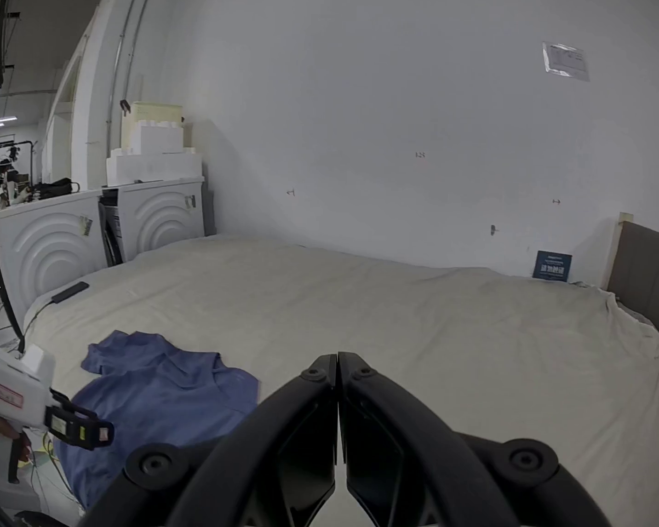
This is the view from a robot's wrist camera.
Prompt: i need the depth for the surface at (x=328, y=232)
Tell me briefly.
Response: The surface at (x=328, y=232) sits 127.6 cm from the camera.

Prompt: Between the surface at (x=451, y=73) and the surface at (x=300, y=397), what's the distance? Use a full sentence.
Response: In the real scene, the surface at (x=451, y=73) and the surface at (x=300, y=397) are separated by 120.8 cm, point to point.

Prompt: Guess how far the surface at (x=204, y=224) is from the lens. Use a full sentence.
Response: From the viewpoint of this photo, the surface at (x=204, y=224) is 163.7 cm away.

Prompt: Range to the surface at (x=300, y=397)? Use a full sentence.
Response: The camera sees the surface at (x=300, y=397) at a depth of 7.6 cm.

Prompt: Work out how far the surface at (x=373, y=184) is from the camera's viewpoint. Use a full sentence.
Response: Seen from the camera, the surface at (x=373, y=184) lies at a depth of 110.8 cm.

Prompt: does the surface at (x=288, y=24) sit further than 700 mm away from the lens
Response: Yes

